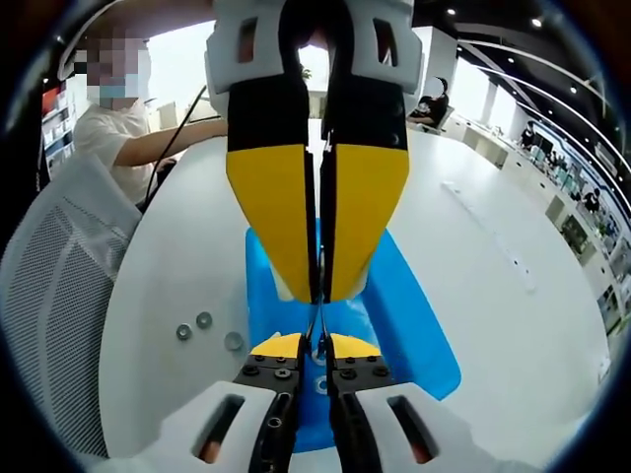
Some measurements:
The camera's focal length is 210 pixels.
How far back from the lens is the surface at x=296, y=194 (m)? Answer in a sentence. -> Along the camera's viewing axis, the surface at x=296, y=194 is 0.051 m out.
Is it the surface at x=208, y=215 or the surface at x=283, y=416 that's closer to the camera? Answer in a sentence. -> Of the surface at x=208, y=215 and the surface at x=283, y=416, the one in front from the camera's view is the surface at x=283, y=416.
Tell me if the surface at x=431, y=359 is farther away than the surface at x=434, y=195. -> no
